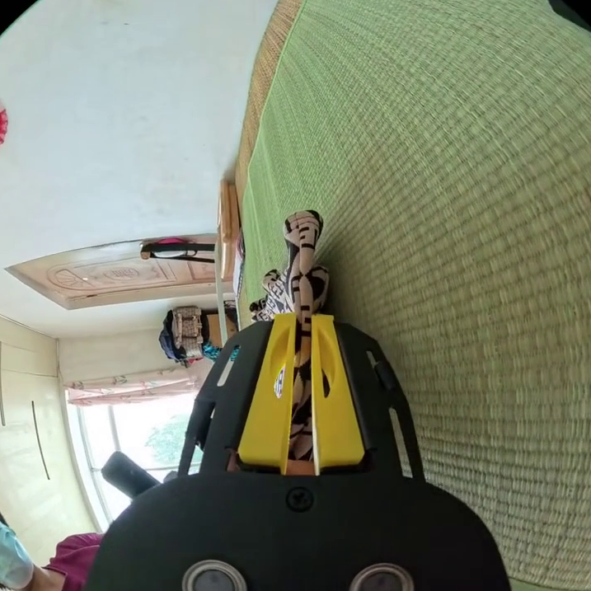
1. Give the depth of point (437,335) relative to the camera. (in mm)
124 mm.
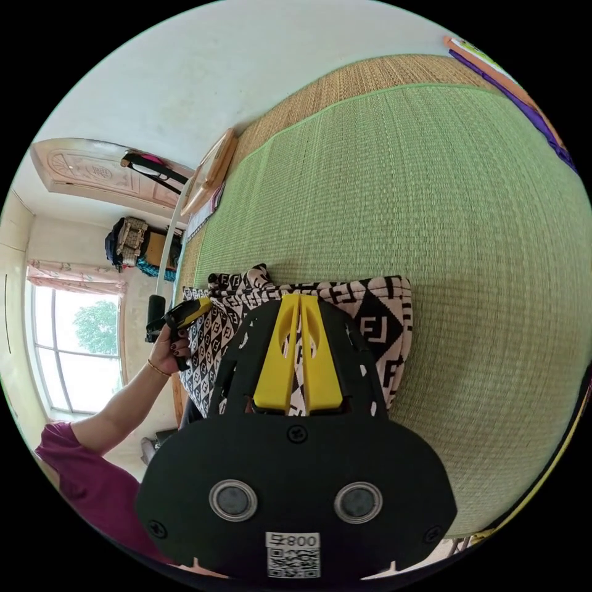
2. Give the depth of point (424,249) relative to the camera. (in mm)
156 mm.
